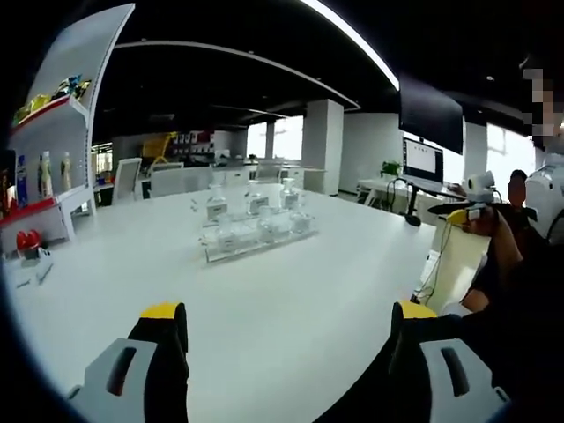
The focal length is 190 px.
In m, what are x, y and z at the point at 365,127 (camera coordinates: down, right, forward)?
(-2.539, 2.253, 4.662)

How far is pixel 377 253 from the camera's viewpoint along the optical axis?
1.504ft

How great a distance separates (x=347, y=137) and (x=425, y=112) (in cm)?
490.7

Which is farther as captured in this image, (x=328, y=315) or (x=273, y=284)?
(x=273, y=284)

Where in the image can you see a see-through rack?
(256, 248)

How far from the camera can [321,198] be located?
1.074m

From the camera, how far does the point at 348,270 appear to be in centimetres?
38.1

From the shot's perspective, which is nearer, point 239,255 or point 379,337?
point 379,337

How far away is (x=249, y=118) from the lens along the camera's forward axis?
5691 mm

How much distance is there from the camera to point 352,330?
0.730 feet

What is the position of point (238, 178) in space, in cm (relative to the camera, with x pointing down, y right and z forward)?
(-53.1, -72.1, 263.2)

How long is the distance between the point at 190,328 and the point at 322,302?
0.705ft

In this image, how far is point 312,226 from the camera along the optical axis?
623mm

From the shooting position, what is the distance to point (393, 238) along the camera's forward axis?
0.558m

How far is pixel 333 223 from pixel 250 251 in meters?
0.349

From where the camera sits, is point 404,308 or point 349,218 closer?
point 404,308

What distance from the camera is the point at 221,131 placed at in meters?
5.455

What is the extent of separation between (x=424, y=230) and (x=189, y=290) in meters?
0.840

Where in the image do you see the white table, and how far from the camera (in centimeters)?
(291, 308), 27.1 centimeters
